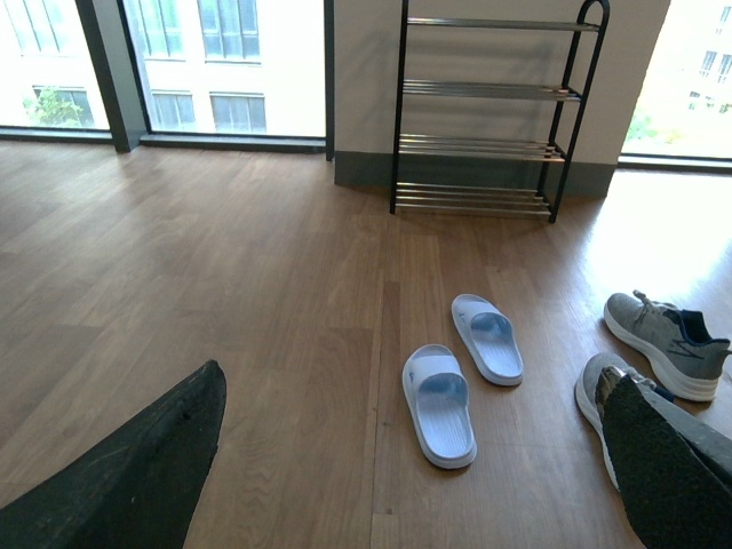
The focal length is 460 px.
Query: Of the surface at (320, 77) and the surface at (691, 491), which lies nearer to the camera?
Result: surface at (691, 491)
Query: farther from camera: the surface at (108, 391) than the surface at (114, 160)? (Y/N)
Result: N
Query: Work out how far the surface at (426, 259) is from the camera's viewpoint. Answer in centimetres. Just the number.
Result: 116.1
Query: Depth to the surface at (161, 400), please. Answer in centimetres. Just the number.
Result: 8.4
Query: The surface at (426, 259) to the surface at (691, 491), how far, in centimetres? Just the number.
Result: 109.6
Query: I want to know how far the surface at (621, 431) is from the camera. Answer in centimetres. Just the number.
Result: 9.0
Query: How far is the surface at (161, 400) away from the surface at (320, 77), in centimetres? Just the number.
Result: 210.7
